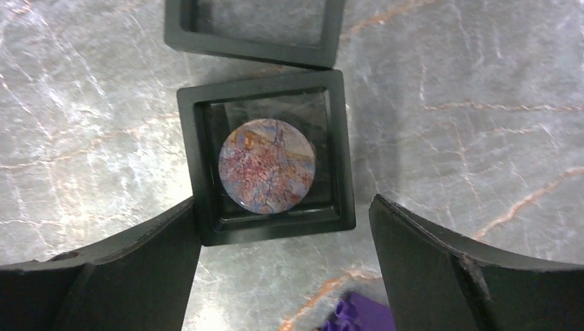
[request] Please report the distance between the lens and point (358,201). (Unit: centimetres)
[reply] 15.6 cm
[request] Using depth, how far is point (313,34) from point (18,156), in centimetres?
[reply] 15.6 cm
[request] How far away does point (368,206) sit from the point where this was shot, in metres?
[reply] 0.156 m
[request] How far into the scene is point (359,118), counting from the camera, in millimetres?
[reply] 145 mm
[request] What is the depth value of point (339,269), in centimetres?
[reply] 16.6 cm
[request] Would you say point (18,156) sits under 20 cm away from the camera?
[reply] yes
